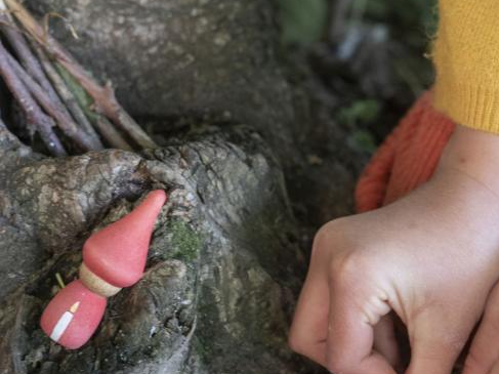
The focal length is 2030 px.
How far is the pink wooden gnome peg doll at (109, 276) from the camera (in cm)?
77.0
